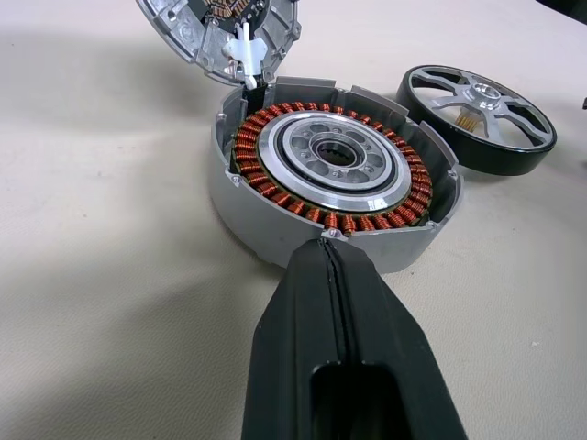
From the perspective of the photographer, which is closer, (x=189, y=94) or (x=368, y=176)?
(x=368, y=176)

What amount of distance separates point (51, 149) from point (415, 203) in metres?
0.141

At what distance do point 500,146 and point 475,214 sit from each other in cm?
3.9

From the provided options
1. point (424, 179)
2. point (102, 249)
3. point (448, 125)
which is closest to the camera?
point (102, 249)

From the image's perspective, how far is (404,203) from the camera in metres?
0.133

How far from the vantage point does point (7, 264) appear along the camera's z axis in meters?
0.106

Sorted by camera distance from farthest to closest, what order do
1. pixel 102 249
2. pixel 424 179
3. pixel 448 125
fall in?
pixel 448 125 > pixel 424 179 > pixel 102 249

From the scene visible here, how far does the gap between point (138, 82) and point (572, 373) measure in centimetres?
22.0

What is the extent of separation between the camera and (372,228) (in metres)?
0.120

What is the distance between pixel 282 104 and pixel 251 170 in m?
0.047

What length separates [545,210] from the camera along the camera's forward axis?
18.3cm

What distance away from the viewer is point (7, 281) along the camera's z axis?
4.02 inches

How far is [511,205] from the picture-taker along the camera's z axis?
0.180 metres

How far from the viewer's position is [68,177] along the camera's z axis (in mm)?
132

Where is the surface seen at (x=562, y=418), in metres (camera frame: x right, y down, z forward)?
(0.083, 0.061, 0.111)

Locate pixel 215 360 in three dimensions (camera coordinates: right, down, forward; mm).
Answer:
(-22, 38, 100)

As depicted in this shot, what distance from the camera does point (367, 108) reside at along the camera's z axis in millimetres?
169

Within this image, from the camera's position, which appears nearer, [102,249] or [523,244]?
[102,249]

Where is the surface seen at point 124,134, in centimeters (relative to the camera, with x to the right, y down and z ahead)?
(-7.3, -3.8, 15.4)

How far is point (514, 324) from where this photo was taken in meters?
0.131

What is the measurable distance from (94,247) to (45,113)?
8.0 cm

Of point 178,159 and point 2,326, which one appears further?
point 178,159
